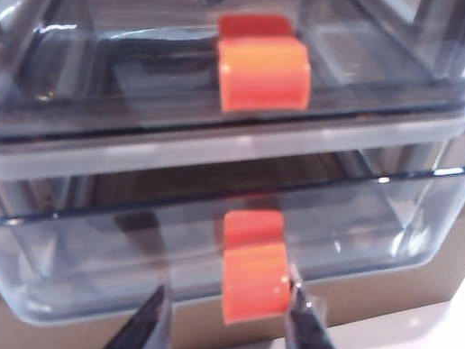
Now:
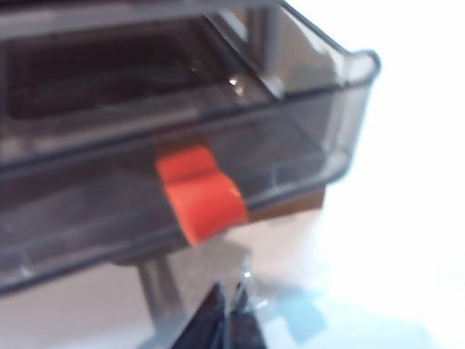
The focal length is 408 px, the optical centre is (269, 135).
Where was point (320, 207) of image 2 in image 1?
[450, 299]
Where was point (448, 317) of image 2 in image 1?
out of view
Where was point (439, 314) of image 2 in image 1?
out of view
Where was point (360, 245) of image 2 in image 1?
out of view
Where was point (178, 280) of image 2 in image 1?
out of view
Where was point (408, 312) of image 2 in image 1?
out of view
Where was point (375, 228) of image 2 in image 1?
out of view
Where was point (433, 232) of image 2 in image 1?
out of view
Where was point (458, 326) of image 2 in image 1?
out of view
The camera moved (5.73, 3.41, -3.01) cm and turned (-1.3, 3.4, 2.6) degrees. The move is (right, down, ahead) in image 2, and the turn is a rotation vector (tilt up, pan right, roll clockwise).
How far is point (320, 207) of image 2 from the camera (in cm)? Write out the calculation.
In image 1: (450, 299)
Lens distortion: small
Corrected for the turn = (450, 299) rotated by (1.3, -3.4, -2.6) degrees = (427, 277)
Shift in x = 427 − 320 = 107 px
Pixels from centre = 427 − 269 = 158 px
Depth = (focal length × move right − pixels from centre × move ahead) ÷ shift = (408 × 5.73 − 158 × (-3.01)) ÷ 107 = (2337.84 − (-475.58)) ÷ 107 = 2813.42 ÷ 107 = 26.3 cm
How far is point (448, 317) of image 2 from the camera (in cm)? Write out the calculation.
In image 1: out of view, so can't triangulate
Depth by eye ≈ 21.4 cm
